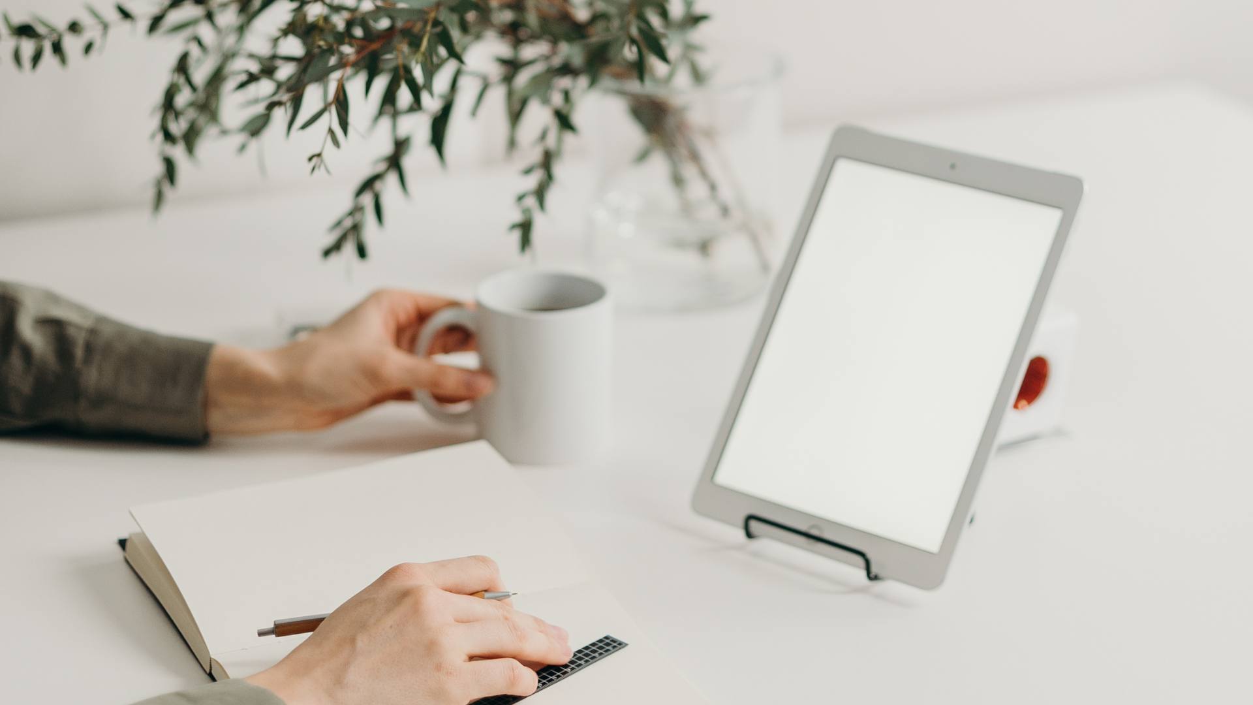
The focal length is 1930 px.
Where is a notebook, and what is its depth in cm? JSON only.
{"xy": [370, 536], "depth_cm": 97.0}
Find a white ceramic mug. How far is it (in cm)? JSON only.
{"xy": [536, 365], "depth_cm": 105.8}
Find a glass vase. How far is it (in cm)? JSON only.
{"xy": [687, 185], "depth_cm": 129.0}
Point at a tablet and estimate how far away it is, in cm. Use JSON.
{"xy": [889, 352], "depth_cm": 100.1}
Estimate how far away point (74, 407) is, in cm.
109.3
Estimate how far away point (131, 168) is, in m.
1.47
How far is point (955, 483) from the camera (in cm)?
96.8
